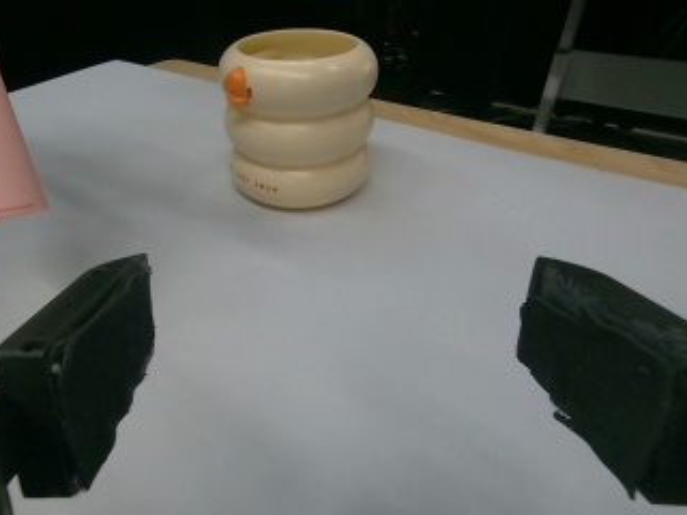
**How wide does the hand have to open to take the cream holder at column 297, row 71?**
9.4 cm.

